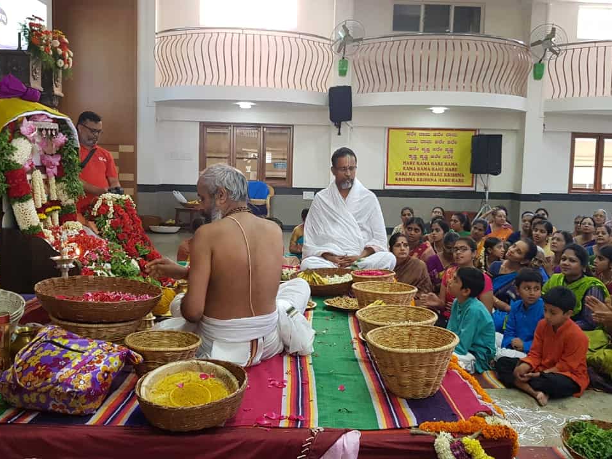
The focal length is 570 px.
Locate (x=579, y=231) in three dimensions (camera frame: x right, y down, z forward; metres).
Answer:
(3.26, 0.03, 6.80)

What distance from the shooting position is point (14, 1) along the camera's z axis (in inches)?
311

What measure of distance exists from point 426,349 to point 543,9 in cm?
1082

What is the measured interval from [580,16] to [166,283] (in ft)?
35.9

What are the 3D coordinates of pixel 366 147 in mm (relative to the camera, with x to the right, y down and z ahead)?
(1249, -1680, 11692)

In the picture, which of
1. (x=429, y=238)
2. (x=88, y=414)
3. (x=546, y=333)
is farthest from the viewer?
(x=429, y=238)

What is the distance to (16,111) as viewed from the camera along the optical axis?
380 centimetres

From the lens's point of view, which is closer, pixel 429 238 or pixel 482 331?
pixel 482 331

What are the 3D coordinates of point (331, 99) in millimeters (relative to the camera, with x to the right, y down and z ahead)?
(491, -2475, 10827)

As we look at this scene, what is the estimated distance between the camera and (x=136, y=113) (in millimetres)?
11101

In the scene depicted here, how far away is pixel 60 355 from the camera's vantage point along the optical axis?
2219mm

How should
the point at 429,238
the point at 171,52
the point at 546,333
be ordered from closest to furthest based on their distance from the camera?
1. the point at 546,333
2. the point at 429,238
3. the point at 171,52

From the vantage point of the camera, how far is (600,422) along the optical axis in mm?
2815

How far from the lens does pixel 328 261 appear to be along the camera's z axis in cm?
509

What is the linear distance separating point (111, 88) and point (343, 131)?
4565 millimetres

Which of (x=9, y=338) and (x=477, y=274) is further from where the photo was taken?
(x=477, y=274)

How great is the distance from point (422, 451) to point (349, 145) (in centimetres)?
973

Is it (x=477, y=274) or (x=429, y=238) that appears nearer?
(x=477, y=274)

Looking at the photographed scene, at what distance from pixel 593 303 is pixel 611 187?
9467 mm

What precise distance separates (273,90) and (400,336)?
8.14 metres

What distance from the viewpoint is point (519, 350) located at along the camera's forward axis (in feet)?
13.6

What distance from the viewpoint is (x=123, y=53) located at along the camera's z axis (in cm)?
1088

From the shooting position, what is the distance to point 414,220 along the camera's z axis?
6126 mm
